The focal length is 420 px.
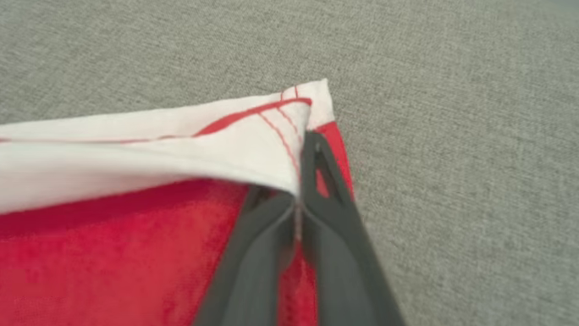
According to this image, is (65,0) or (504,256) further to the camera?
(65,0)

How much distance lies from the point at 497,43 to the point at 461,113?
0.046m

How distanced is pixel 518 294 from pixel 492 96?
0.235 ft

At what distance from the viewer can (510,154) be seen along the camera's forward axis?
0.468 feet

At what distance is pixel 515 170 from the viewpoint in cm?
13.9

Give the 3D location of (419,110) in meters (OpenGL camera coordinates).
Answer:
(0.047, 0.019, -0.150)

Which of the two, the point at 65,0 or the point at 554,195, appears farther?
the point at 65,0

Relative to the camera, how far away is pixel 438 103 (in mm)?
153

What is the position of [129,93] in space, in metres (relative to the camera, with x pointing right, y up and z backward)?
(-0.058, 0.025, -0.149)

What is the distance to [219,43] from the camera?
0.163 m

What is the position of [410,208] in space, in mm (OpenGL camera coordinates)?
(37, -14, -131)

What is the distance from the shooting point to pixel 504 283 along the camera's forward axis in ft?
0.399

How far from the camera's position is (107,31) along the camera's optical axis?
16.4 centimetres

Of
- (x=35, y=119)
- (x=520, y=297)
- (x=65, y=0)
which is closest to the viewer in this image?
(x=520, y=297)

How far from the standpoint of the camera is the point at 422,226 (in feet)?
0.422

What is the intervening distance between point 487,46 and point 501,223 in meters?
0.080

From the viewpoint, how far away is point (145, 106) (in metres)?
0.146

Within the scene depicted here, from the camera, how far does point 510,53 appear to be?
16.9cm

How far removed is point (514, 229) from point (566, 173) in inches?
1.24

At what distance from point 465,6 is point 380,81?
6.8 centimetres

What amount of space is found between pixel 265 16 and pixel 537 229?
0.126 metres

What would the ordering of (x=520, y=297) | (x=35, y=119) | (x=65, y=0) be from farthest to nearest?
(x=65, y=0) → (x=35, y=119) → (x=520, y=297)
